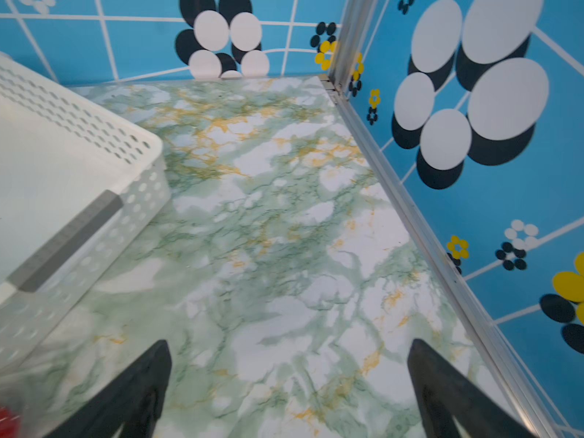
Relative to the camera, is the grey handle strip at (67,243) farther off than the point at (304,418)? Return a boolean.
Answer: False
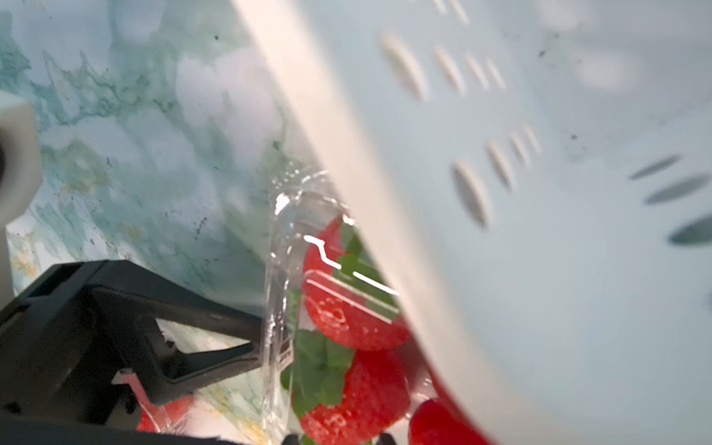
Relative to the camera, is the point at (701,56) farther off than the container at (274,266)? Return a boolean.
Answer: False
